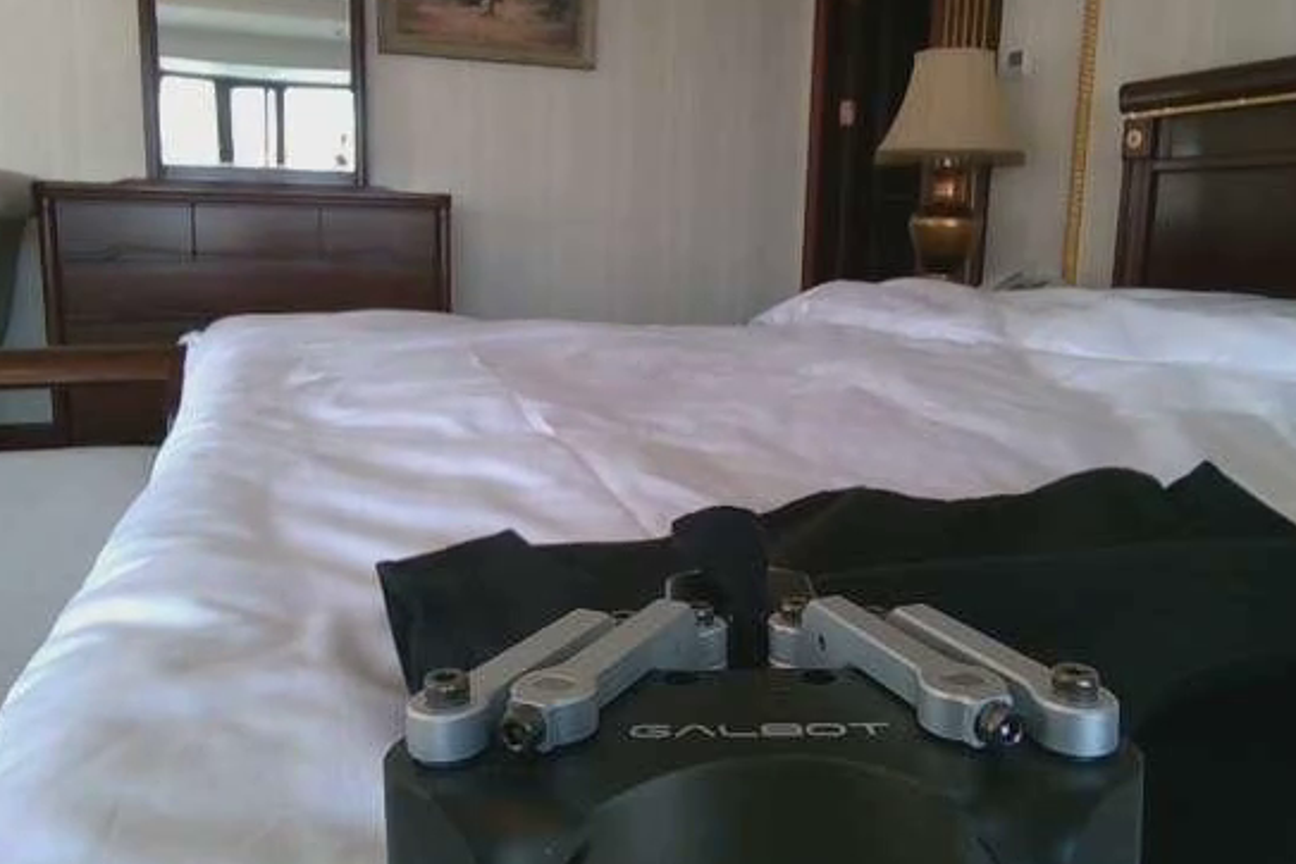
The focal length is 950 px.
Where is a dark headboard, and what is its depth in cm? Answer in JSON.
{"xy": [1282, 180], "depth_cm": 205.5}
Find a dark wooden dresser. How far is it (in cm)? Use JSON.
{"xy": [146, 263], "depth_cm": 274.2}
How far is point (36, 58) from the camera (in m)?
2.964
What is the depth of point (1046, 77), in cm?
271.6
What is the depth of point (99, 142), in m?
3.059
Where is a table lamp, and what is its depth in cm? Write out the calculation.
Location: (948, 132)
Endpoints: (914, 253), (987, 51)
Apparent size = √((987 - 914)² + (253 - 51)²) = 215 px
Real size ≈ 60.4 cm
Depth = focal length · real size / apparent size = 950 · 60.4 / 215 = 266.9 cm
